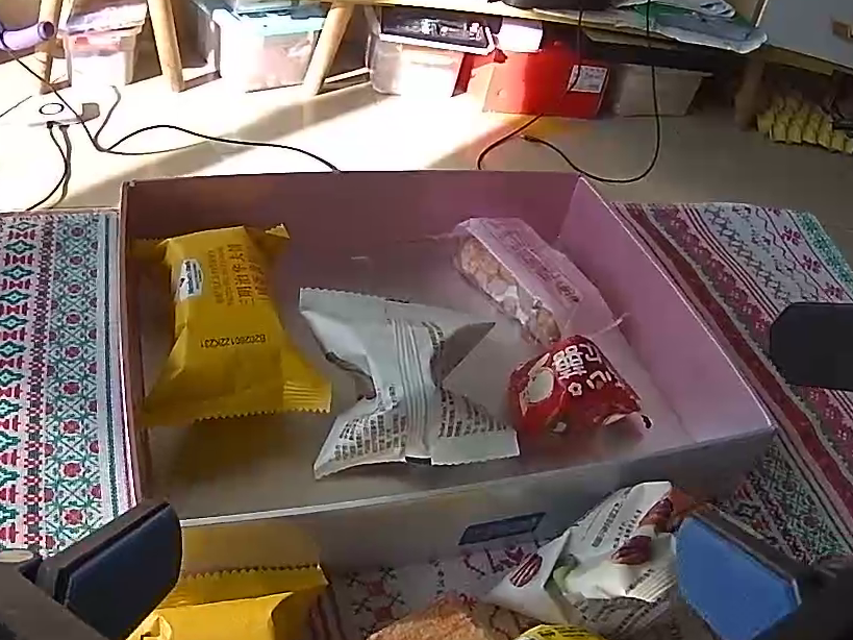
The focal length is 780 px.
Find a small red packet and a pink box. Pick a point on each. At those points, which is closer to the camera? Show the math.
Small red packet: pixel (566, 393), depth: about 31.5 cm
Pink box: pixel (438, 515), depth: about 25.5 cm
Depths: 25.5 < 31.5
Answer: pink box
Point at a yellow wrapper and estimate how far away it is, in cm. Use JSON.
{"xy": [224, 633], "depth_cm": 20.5}
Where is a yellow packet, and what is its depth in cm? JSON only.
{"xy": [235, 360], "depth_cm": 28.5}
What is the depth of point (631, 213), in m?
0.50
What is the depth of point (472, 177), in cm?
41.0
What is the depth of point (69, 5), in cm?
103.6
